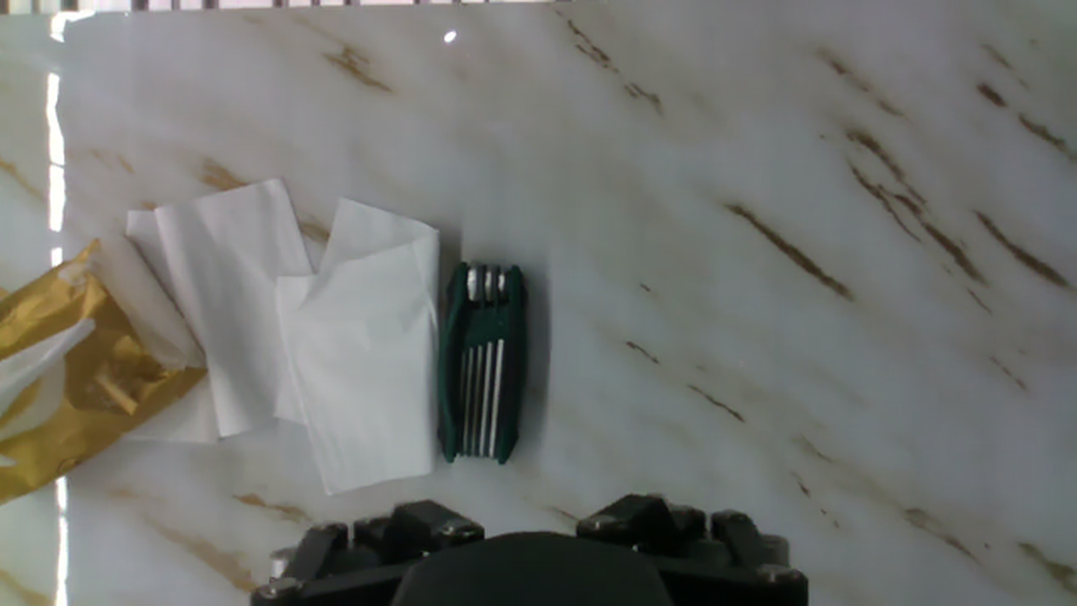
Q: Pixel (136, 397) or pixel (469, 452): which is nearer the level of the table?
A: pixel (469, 452)
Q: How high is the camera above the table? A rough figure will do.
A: 432 millimeters
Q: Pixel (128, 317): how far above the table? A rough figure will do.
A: 43 millimeters
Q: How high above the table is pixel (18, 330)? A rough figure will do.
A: 40 millimeters
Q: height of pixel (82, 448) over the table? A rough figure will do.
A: 38 millimeters
